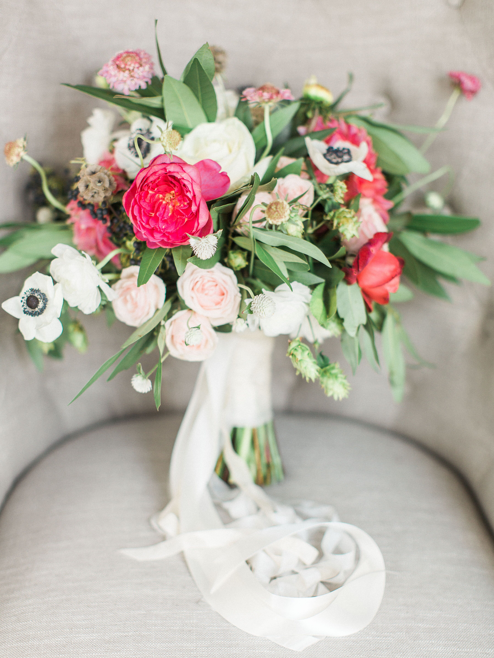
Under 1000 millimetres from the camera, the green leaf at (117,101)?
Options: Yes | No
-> Yes
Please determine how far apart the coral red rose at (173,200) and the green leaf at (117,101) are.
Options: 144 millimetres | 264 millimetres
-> 144 millimetres
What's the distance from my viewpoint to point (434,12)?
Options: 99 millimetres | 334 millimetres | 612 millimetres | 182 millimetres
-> 612 millimetres
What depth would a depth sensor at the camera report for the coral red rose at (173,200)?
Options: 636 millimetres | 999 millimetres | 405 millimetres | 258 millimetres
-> 405 millimetres
